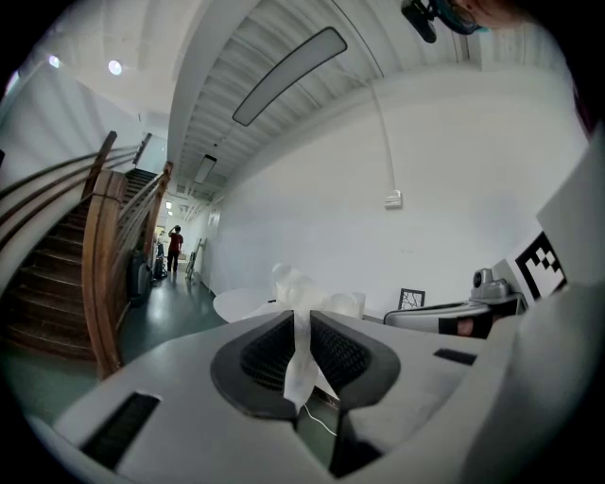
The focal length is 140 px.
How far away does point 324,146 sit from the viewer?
1084 millimetres

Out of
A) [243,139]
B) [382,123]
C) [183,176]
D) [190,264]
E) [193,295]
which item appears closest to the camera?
[382,123]

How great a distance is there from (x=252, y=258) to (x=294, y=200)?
78.8 centimetres

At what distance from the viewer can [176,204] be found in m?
3.559

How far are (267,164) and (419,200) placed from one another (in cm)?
175.0

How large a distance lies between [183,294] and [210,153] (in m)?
2.814

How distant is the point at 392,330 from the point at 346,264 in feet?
2.532

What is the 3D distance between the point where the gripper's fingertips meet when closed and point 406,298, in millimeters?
665

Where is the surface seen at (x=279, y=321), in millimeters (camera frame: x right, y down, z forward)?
(-17, 57, 93)

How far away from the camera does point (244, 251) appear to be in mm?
1689

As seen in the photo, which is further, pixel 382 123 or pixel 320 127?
pixel 320 127

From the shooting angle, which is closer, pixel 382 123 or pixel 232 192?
pixel 382 123

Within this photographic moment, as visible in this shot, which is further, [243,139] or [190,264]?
[190,264]

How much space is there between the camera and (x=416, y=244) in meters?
0.575

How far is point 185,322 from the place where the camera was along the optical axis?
1504mm

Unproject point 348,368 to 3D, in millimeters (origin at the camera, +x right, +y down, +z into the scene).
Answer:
(25, 70, 62)

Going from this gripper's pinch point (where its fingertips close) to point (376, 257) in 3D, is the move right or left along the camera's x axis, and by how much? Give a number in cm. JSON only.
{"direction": "right", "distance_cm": 37.8}

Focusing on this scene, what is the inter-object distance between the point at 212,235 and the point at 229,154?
1.785 m

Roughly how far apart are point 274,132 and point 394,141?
5.499ft

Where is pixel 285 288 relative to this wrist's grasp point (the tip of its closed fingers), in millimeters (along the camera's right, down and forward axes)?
(-24, -11, 13)

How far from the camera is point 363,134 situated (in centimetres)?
84.7

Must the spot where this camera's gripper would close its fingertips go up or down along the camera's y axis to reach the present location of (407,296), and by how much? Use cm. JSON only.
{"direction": "down", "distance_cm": 19.6}

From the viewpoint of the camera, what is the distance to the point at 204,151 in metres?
2.041

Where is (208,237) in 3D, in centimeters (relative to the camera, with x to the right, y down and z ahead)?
(-234.7, -10.5, 318.2)

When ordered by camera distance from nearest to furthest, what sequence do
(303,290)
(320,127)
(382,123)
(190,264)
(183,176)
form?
1. (303,290)
2. (382,123)
3. (320,127)
4. (183,176)
5. (190,264)

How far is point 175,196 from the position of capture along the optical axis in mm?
3397

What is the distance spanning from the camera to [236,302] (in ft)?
1.949
